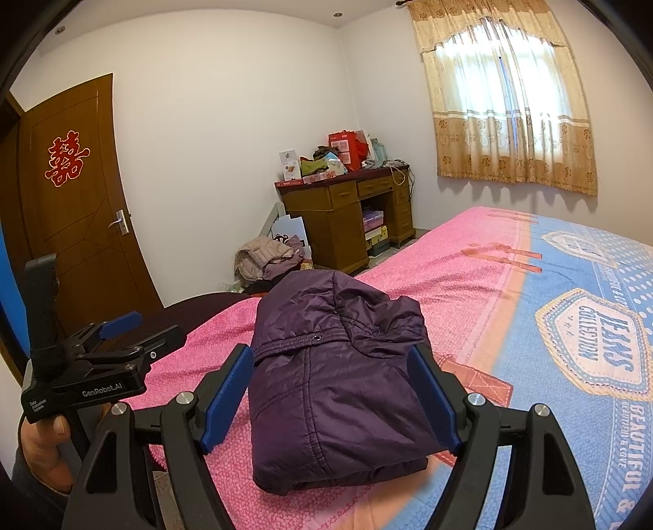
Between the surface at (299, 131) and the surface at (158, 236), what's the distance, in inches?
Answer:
53.3 inches
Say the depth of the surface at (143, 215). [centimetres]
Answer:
117.0 centimetres
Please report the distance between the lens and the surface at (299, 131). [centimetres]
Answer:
179.9 centimetres
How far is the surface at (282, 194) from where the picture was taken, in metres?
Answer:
1.821 metres
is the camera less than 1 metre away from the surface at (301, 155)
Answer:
No
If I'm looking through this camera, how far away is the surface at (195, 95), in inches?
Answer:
45.2 inches
